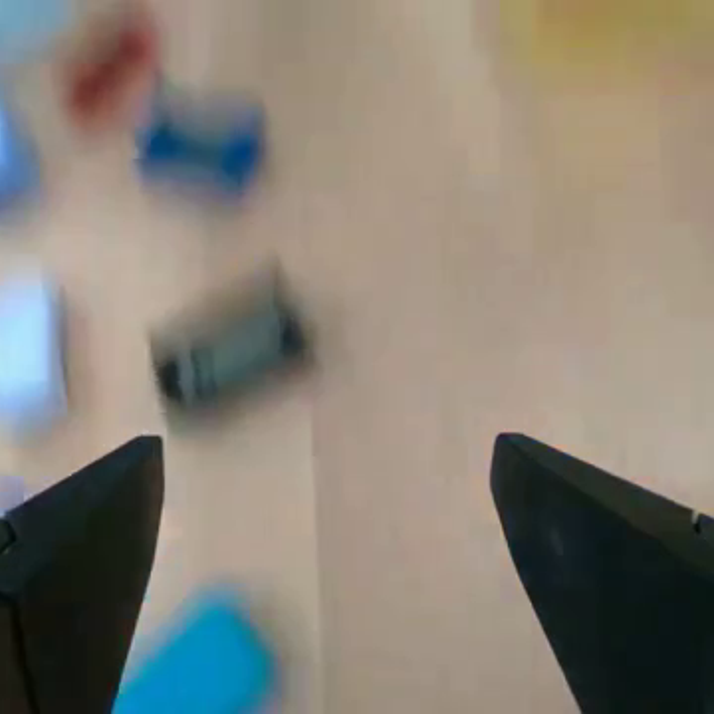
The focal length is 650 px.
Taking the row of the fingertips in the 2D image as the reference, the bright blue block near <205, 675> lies below it.
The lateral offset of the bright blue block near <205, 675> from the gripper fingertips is 3.3 centimeters to the left.
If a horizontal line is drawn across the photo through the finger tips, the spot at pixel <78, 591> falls below it.
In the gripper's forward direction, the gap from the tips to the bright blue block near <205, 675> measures 5.9 centimeters.
